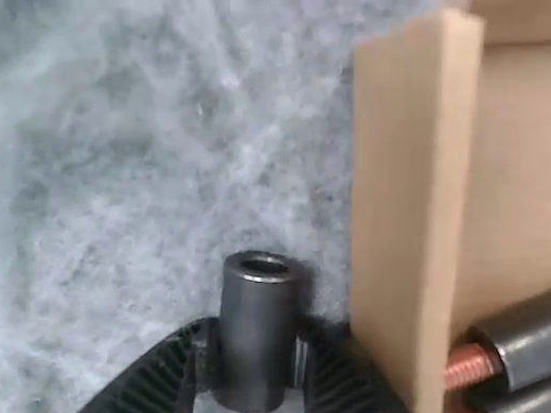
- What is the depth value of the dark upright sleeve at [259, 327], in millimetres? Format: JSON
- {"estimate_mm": 109}
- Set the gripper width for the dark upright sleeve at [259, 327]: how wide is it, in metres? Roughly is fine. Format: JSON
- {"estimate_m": 0.02}
